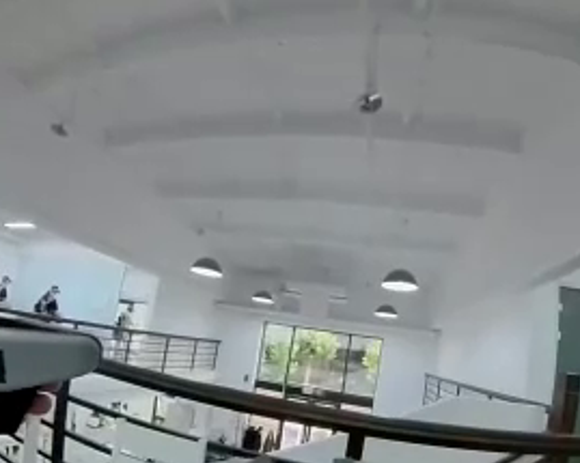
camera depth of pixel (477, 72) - 2.8 metres
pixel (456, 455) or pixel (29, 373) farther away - Pixel (456, 455)
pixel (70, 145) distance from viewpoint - 4.9 metres
